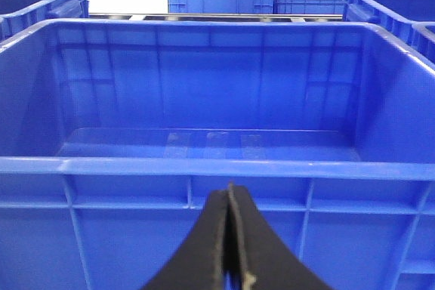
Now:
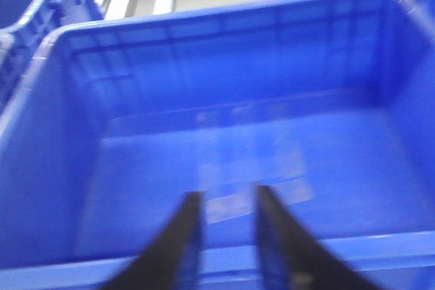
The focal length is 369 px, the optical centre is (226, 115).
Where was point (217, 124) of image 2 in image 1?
[190, 142]
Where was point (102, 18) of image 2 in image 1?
hidden
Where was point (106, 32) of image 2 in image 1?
[96, 28]
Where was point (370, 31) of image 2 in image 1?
[347, 68]
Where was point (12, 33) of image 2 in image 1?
[3, 17]
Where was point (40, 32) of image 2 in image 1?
hidden
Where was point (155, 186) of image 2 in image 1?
hidden
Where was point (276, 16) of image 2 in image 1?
[261, 38]
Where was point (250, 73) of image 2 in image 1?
[230, 96]
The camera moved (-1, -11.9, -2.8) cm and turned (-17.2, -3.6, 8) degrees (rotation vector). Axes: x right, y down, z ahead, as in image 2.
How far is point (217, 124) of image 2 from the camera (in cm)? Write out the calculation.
Match in image 1: (190, 142)
Lens distortion: small
With the camera's turn undone = (190, 142) rotated by (17.2, 3.6, -8) degrees = (209, 33)
Disparity in y = 33 - 124 = -91 px
Pixels from centre = 33 - 115 = -82 px
Depth = (focal length * move down - pixels from centre * move ahead) / disparity = (369 * (-11.9) - (-82) * (-2.8)) / (-91) = (-4391.1 - 229.6) / (-91) = -4620.7 / (-91) = 50.8 cm
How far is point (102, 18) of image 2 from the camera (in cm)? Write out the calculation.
Match in image 1: hidden, so can't triangulate
Estimated depth ≈ 75.6 cm
